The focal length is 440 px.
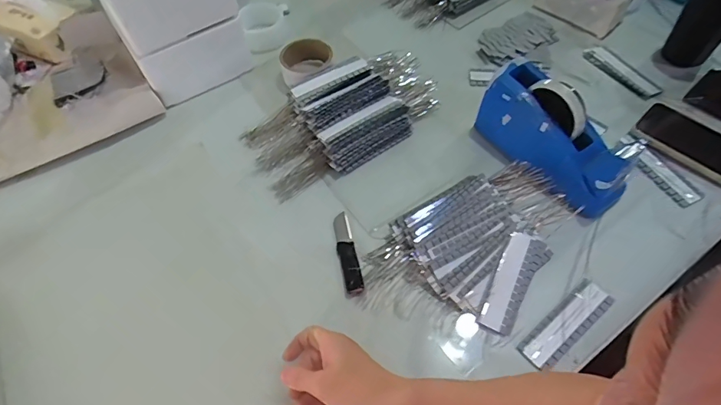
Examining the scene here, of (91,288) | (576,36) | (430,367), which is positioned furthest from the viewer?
(576,36)

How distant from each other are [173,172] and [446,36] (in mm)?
506

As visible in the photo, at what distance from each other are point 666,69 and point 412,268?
614 millimetres

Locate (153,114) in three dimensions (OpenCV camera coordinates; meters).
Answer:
(-0.324, -0.137, 0.680)

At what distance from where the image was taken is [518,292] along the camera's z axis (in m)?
0.513

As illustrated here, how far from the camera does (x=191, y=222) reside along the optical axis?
1.908 feet

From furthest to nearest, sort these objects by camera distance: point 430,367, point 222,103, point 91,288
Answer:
point 222,103, point 91,288, point 430,367

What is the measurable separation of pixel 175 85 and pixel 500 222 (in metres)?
0.537

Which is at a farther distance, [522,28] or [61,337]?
[522,28]

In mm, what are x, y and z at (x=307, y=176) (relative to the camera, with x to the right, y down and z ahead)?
(-75, -36, 616)

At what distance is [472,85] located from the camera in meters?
0.720

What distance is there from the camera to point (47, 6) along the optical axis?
2.439ft

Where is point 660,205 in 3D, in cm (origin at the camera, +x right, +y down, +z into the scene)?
(41.8, 0.4, 60.5)

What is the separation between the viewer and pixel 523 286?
0.518 m

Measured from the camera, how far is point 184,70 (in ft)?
2.270

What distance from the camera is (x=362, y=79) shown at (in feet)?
2.181

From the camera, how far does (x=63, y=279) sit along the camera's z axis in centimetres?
54.8

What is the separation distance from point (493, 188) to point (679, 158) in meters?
0.293

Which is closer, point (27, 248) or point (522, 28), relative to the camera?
point (27, 248)

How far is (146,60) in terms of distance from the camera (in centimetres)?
64.6

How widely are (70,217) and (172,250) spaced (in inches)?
6.02

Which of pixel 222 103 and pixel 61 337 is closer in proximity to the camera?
pixel 61 337

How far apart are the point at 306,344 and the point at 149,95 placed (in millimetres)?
465
